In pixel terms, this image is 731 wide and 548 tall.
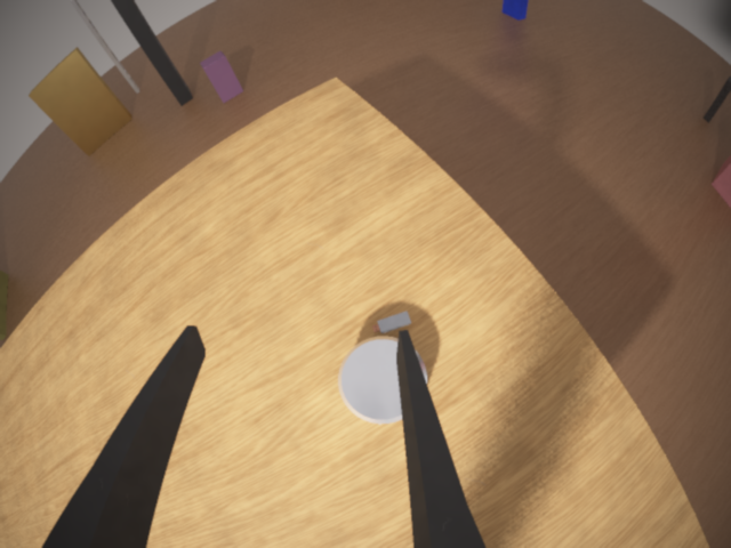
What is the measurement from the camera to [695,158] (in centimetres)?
113.5

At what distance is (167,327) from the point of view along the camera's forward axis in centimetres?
39.7

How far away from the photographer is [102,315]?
42.5cm

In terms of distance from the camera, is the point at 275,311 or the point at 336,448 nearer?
the point at 336,448

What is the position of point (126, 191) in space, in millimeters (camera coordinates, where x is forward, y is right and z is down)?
(1597, -1417, -490)

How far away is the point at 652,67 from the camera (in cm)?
144.3

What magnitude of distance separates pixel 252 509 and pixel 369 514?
0.13 m

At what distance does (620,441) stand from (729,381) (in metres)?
1.33

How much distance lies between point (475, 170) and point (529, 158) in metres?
0.26

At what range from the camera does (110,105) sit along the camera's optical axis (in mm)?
1732

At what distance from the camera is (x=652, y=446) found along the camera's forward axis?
24.8cm

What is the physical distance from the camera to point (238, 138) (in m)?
0.52

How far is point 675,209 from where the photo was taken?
1057 millimetres

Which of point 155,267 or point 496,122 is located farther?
point 496,122

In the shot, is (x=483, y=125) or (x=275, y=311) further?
(x=483, y=125)

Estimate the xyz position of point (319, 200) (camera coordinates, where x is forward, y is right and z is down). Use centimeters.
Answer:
(43.4, -6.1, -9.7)

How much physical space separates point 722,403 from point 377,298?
1541mm
